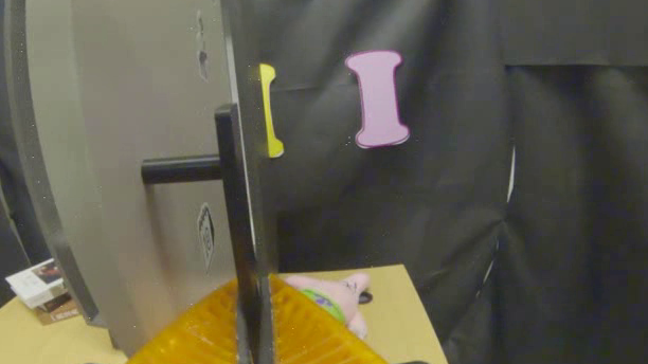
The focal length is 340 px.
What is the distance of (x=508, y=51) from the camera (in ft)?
2.810

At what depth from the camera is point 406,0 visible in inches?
34.29

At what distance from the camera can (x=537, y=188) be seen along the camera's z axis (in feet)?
2.922

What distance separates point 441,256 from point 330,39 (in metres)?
0.912

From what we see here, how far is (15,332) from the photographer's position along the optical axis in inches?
20.88

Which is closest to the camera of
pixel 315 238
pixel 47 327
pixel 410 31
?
pixel 47 327

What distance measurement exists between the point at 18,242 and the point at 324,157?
1.230m

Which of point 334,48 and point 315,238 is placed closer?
point 334,48

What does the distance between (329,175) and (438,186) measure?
1.194 ft

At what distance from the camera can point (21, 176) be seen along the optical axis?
0.873 meters

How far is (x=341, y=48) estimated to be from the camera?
3.010ft

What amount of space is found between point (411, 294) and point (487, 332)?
62.5 centimetres

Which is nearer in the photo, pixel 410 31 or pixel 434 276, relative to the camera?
pixel 410 31

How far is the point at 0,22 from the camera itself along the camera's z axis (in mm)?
684

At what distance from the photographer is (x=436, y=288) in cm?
121.4

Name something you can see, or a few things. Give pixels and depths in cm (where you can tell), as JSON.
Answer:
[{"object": "counter", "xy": [25, 360], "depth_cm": 45.7}, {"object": "short dark peg-like handle", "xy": [182, 169]}, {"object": "open shoe cabinet door", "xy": [121, 111]}]

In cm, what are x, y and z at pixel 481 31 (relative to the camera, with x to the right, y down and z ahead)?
(53.0, -50.9, 89.4)

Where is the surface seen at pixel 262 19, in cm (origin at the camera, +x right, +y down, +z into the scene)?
(-16.1, -53.8, 87.3)
